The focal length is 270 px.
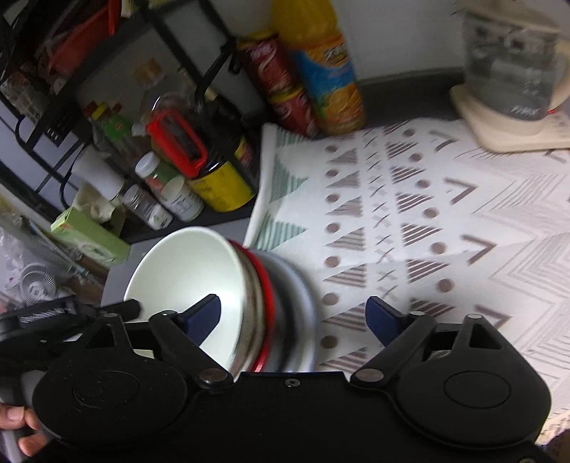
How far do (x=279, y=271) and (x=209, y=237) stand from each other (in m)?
0.096

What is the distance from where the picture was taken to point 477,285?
218mm

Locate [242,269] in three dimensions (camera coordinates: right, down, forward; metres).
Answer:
(-0.034, 0.024, 0.179)

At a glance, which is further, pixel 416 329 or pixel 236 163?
pixel 236 163

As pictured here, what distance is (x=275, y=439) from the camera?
3.8 centimetres

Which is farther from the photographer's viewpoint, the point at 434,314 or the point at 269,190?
the point at 269,190

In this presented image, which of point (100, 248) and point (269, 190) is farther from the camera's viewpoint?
point (100, 248)

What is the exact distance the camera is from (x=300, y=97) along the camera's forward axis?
14.20 inches

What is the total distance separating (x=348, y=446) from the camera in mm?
36

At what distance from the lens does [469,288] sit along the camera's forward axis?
22.0cm

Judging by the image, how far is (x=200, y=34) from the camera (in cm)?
30.5

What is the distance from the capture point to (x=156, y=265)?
226 mm

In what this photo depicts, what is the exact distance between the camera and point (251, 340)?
0.169 meters

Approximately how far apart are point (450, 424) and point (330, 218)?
29.7 centimetres

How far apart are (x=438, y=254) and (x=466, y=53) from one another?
0.275 meters

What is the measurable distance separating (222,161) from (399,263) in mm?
235

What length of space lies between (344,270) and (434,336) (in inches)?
8.16

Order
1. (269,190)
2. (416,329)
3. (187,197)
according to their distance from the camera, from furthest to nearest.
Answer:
(187,197) → (269,190) → (416,329)

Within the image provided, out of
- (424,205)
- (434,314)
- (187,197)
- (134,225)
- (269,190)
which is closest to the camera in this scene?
(434,314)

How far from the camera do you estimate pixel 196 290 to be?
8.52 inches

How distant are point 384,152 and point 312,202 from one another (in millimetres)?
126

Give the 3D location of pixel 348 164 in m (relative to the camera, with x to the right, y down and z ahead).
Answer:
(0.080, -0.100, 0.360)

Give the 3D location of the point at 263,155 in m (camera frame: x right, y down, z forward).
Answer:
(-0.038, -0.105, 0.343)
